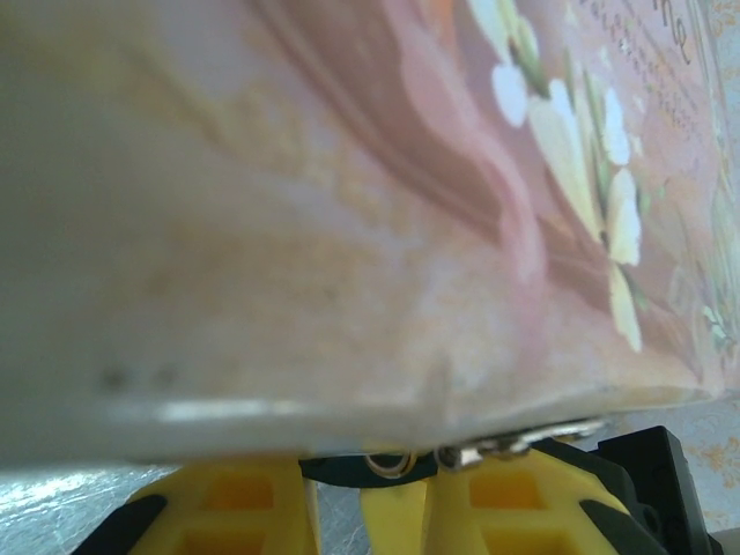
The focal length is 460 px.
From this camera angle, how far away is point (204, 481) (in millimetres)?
67

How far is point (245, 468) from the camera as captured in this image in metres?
0.071

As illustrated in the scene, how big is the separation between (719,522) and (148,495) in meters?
0.668

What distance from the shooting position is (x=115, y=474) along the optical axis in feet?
0.441

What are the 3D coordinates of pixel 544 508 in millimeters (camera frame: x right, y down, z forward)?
(24, 31, 61)

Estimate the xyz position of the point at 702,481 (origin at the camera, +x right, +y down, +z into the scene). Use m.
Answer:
(0.388, 0.233, 0.518)

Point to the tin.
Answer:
(347, 208)

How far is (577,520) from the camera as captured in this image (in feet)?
0.190

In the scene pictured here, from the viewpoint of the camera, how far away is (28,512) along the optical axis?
0.121 m

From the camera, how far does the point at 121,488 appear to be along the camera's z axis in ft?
0.450

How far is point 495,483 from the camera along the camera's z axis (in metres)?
0.069

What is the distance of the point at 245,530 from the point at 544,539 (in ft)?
0.123

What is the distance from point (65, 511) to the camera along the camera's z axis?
12.7 centimetres
